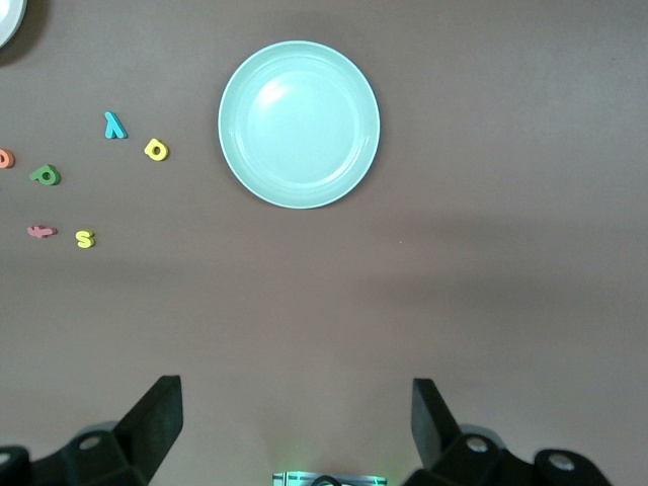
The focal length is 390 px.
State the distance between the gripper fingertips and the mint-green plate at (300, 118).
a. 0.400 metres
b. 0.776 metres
a

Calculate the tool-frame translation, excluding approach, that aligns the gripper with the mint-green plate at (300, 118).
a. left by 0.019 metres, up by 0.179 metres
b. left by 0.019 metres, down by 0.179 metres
a

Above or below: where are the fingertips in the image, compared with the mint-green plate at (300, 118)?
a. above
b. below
b

